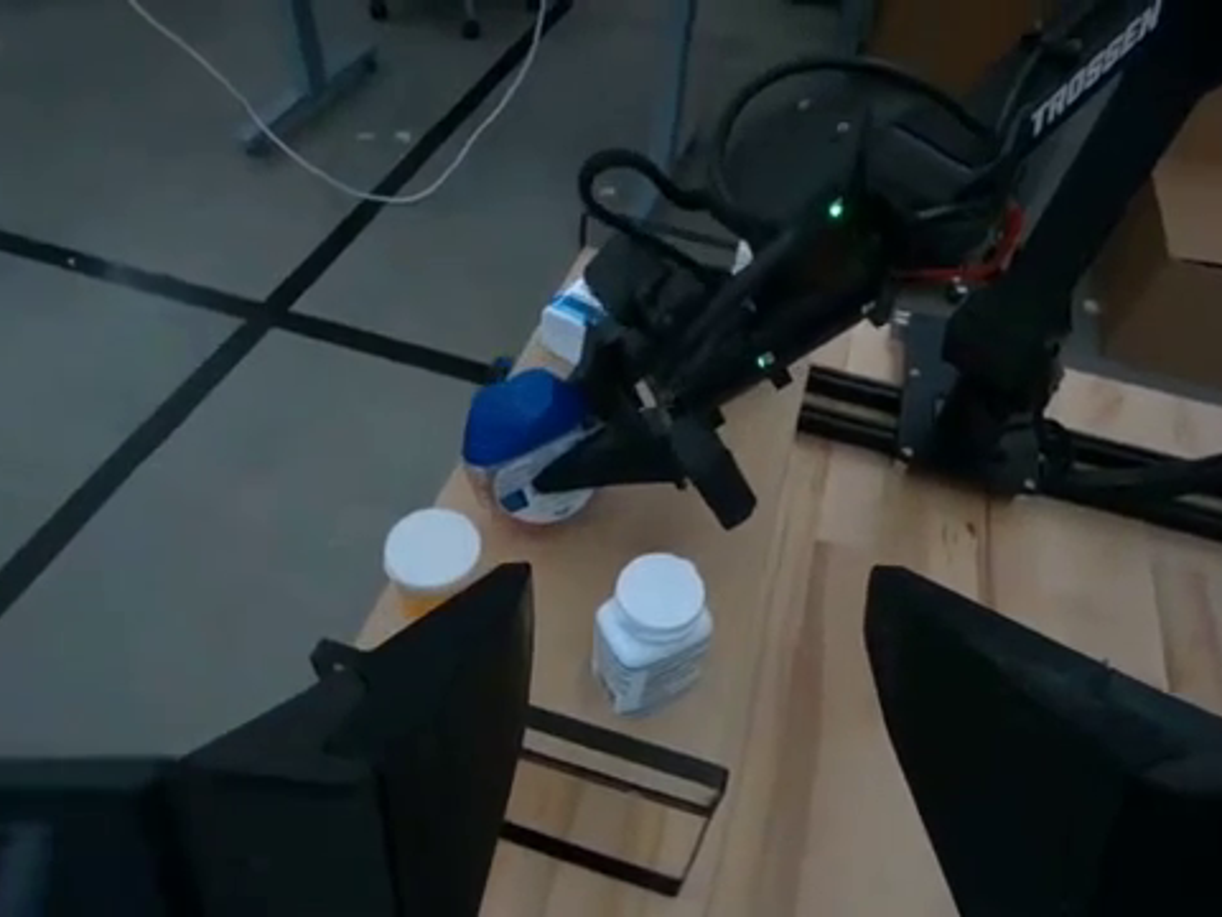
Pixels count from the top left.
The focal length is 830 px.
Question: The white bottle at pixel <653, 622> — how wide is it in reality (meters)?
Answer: 0.051 meters

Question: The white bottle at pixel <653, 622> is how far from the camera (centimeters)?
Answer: Maybe 35.5 centimeters.

